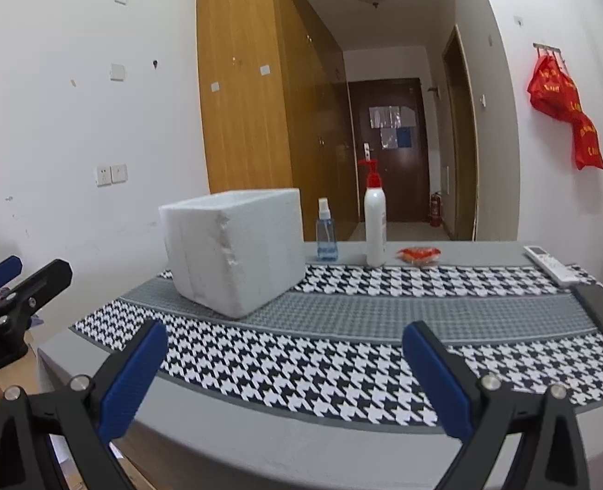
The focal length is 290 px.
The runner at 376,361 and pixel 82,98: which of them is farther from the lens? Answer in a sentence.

Measured from the camera, the farther of the runner at 376,361 and pixel 82,98 is pixel 82,98.

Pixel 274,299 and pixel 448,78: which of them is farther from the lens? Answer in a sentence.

Measured from the camera, the farther of pixel 274,299 and pixel 448,78 is pixel 448,78.

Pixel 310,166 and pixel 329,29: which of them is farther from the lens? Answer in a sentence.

Measured from the camera, the farther of pixel 310,166 and pixel 329,29 is pixel 329,29.

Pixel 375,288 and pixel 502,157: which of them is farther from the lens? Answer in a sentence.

Measured from the camera, the farther of pixel 375,288 and pixel 502,157 is pixel 502,157.

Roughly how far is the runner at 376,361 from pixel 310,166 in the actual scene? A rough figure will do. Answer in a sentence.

The segment joining the runner at 376,361 and pixel 310,166 has a length of 1.78 metres.

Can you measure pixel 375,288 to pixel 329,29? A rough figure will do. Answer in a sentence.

A string stretched from pixel 375,288 to pixel 329,29 would measure 3.48 metres.

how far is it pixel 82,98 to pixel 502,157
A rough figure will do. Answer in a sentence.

The distance separating pixel 82,98 and pixel 502,157 is roughly 2.20 metres.

